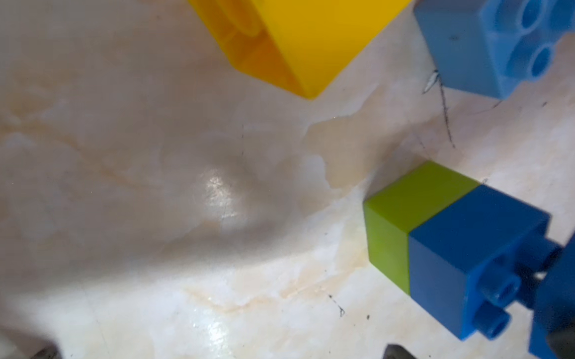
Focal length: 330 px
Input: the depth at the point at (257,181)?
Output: Approx. 10 cm.
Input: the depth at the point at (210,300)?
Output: Approx. 11 cm.
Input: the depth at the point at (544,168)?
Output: Approx. 19 cm.
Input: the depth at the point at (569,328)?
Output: Approx. 10 cm.
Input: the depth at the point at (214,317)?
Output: Approx. 11 cm.
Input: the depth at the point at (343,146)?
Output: Approx. 11 cm.
